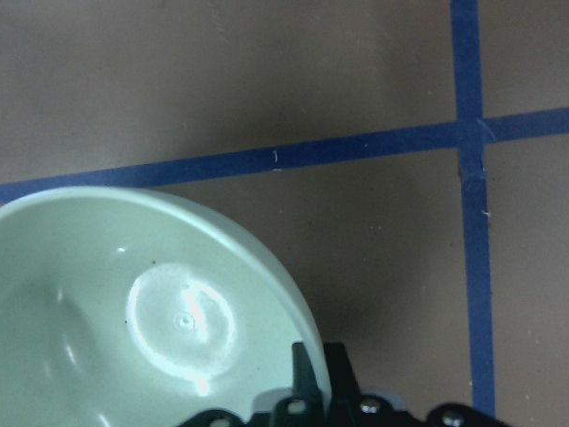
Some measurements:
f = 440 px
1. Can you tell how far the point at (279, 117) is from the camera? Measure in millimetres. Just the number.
180
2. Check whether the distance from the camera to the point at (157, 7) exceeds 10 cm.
Yes
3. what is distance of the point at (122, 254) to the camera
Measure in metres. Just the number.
0.171
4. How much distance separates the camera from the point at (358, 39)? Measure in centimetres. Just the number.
16.9
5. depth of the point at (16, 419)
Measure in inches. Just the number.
6.3
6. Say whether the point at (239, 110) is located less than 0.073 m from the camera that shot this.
No
